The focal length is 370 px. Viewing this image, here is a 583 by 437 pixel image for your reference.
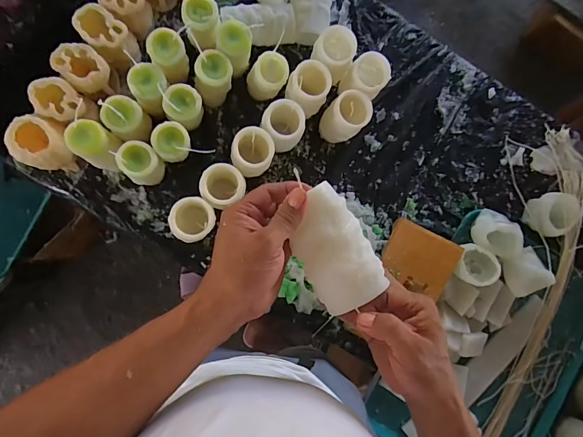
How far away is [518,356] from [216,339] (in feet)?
2.002

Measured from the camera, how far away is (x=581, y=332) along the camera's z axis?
0.702 m

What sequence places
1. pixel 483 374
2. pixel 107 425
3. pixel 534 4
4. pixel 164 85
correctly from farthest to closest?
pixel 534 4 > pixel 483 374 > pixel 164 85 > pixel 107 425

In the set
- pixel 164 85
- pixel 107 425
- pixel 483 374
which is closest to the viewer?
pixel 107 425

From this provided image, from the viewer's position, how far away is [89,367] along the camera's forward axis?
0.312 metres

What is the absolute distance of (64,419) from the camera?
0.954 ft

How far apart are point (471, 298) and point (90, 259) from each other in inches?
48.27

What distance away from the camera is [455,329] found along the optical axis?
0.643 metres

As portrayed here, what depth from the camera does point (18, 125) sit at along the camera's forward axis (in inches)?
21.38

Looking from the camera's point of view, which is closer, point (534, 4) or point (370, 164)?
point (370, 164)

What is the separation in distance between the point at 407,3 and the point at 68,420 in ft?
5.829

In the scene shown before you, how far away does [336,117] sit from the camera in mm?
579

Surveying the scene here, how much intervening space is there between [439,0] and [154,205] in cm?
162.6

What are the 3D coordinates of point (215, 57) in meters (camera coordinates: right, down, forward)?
(-0.112, -0.238, 0.559)

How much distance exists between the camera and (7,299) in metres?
1.295

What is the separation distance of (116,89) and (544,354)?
90.4cm

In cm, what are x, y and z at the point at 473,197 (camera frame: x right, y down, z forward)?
(35.8, -4.2, 71.9)

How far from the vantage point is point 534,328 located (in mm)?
672

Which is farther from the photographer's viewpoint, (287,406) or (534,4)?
(534,4)

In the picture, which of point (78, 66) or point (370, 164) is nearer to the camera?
point (78, 66)

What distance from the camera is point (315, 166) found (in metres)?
0.683

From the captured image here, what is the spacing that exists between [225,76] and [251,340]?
91.3 centimetres

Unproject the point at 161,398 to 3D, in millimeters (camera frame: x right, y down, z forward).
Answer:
(-109, 152, 321)
